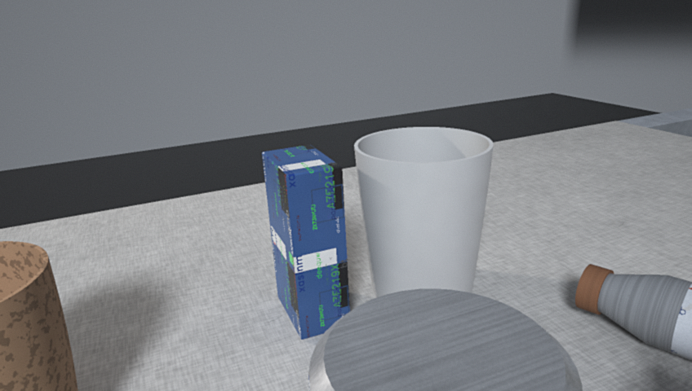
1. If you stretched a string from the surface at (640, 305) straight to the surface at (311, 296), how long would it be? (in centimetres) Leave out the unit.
19.5
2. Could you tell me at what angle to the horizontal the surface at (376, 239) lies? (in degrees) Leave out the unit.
85
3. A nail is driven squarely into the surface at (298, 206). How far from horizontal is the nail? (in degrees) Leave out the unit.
0
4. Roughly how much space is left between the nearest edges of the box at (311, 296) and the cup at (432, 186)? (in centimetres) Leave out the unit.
2.2
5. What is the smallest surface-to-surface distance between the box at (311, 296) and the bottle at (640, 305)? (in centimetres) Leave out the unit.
14.5
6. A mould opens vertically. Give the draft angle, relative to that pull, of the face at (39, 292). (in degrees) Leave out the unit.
0
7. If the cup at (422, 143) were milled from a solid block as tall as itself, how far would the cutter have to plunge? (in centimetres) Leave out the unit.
10.8
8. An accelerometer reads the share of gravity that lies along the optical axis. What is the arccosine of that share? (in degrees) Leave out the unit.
69
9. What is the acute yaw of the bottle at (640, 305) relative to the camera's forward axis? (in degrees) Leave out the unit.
45
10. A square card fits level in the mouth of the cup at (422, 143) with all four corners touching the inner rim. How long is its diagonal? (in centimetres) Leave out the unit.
8.8
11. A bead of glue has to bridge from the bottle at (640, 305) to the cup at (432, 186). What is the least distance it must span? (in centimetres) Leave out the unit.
6.6
